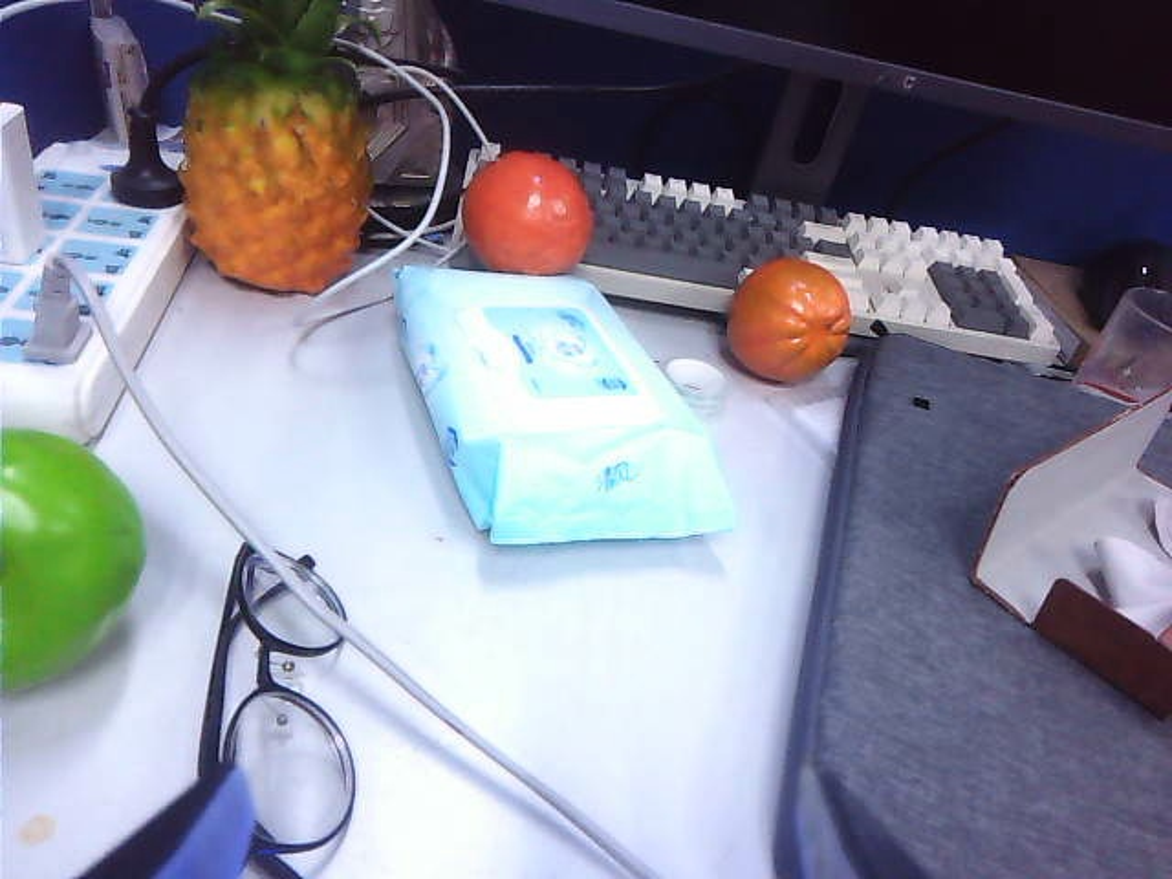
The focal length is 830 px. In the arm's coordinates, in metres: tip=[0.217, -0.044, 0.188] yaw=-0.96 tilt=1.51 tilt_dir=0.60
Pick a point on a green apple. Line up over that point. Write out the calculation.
Green apple: at (57, 552)
Spot straight below the gripper: below the picture
Gap right in the picture ~ -0.133 m
Gap up in the picture ~ 0.125 m
Picture right, in the arm's axes = (cos(yaw), sin(yaw)) = (cos(-0.96), sin(-0.96)) = (0.574, -0.819)
Picture up, in the arm's axes = (-sin(yaw), cos(yaw)) = (0.819, 0.574)
Move = gap right * picture right + gap up * picture up = -0.133 * (0.574, -0.819) + 0.125 * (0.819, 0.574) = (0.026, 0.181) m
Goal = tip + move = (0.217, -0.044) + (0.026, 0.181) = (0.243, 0.137) m
Distance to move = sqrt(0.026**2 + 0.181**2) = 0.183 m
Lined up before moving (within 0.02 m)? 0.183 >= 0.02, so no
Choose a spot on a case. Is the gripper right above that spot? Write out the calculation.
Case: at (1106, 641)
Spot straight below the gripper: below the picture
Gap right in the picture ~ 0.238 m
Gap up in the picture ~ 0.183 m
Picture right, in the arm's axes = (cos(yaw), sin(yaw)) = (cos(-0.96), sin(-0.96)) = (0.574, -0.819)
Picture up, in the arm's axes = (-sin(yaw), cos(yaw)) = (0.819, 0.574)
Move = gap right * picture right + gap up * picture up = 0.238 * (0.574, -0.819) + 0.183 * (0.819, 0.574) = (0.286, -0.090) m
Goal = tip + move = (0.217, -0.044) + (0.286, -0.090) = (0.503, -0.134) m
Distance to move = sqrt(0.286**2 + (-0.090)**2) = 0.300 m
Lined up (within 0.02 m)? 0.300 >= 0.02, so no
